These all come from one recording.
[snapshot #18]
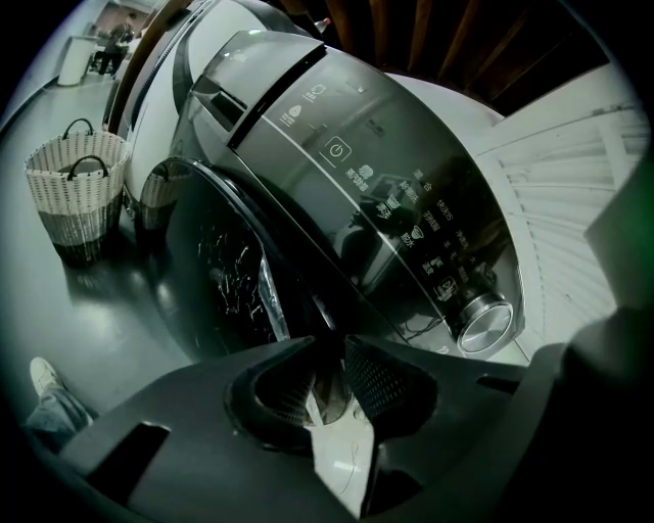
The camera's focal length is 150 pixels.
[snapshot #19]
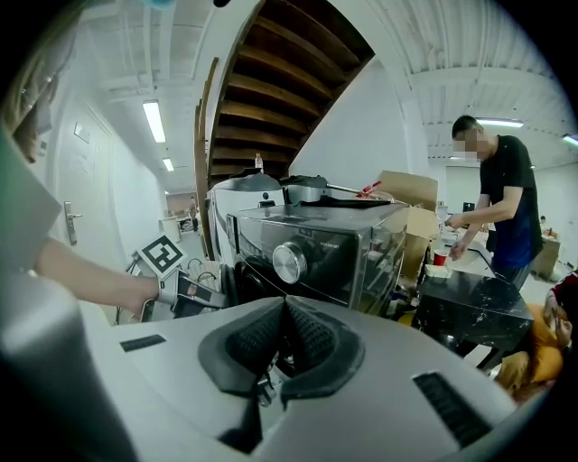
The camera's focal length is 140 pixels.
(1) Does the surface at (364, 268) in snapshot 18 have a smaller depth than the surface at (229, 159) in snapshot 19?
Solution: Yes
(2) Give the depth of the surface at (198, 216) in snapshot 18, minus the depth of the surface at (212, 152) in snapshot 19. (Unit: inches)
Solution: -47.3 inches
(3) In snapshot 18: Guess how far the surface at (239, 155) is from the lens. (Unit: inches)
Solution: 4.5 inches
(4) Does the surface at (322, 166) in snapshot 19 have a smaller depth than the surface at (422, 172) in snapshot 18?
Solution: No
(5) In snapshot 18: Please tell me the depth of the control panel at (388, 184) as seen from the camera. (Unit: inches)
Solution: 3.8 inches
